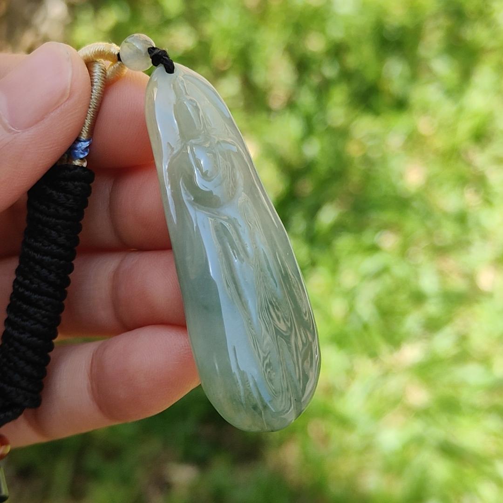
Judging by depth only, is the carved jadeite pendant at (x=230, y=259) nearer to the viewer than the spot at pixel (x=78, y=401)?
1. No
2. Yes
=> 2
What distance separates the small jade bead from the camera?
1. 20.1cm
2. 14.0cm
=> 2
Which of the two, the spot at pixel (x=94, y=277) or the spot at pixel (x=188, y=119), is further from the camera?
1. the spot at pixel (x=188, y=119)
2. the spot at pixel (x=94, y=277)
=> 2
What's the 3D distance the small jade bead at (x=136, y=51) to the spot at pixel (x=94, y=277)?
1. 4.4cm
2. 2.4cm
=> 1
